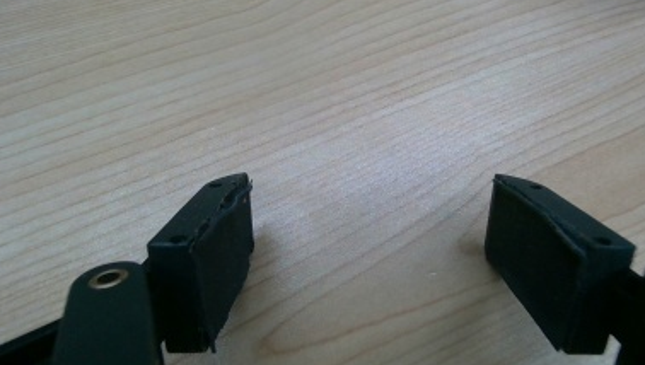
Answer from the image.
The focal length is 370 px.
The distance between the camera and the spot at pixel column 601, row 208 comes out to 11.1 centimeters.
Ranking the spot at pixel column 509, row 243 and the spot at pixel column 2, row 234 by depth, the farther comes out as the spot at pixel column 2, row 234.
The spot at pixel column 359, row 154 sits 12.2 centimeters from the camera.
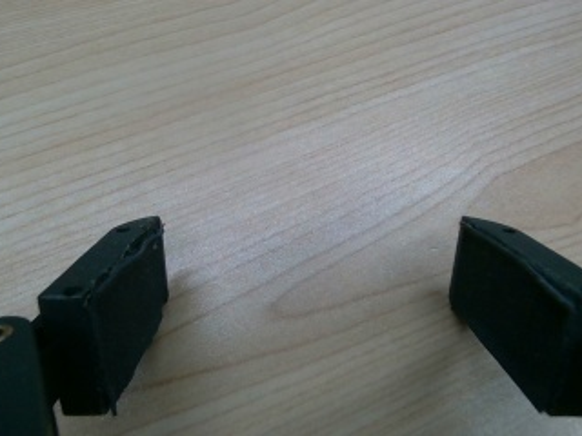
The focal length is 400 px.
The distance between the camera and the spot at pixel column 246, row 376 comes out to 9.4 centimeters.
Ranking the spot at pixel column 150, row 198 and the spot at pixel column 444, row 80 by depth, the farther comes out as the spot at pixel column 444, row 80.
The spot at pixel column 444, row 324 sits 10.3 centimeters from the camera.
